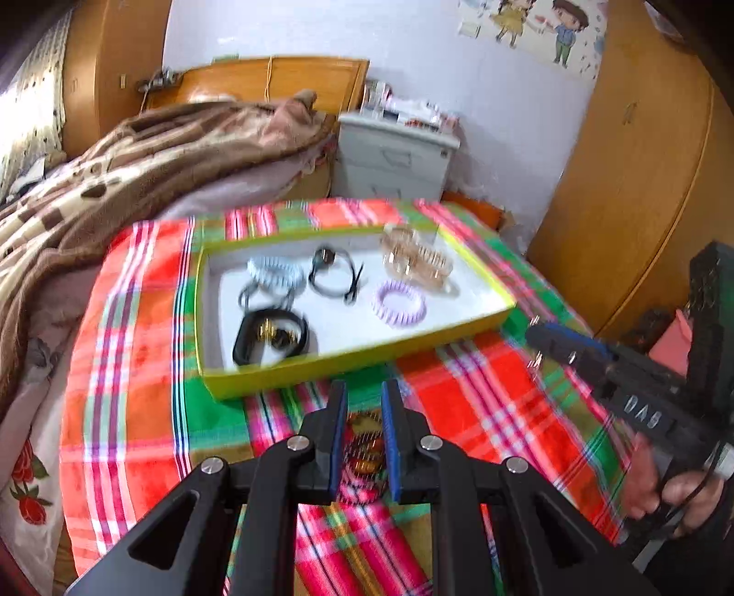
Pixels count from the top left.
When the spot at pixel column 397, row 192 and the spot at pixel column 519, row 322 are compared by camera distance, the farther is the spot at pixel column 397, row 192.
Along the camera's viewing axis, the spot at pixel column 561, row 328 is 16.3 centimeters out.
Seen from the camera, of the spot at pixel column 336, row 336 and the spot at pixel column 155, row 233 the further one is the spot at pixel column 155, row 233.
Seen from the camera, the spot at pixel column 583, row 374 lies at a depth of 11.2 centimeters.
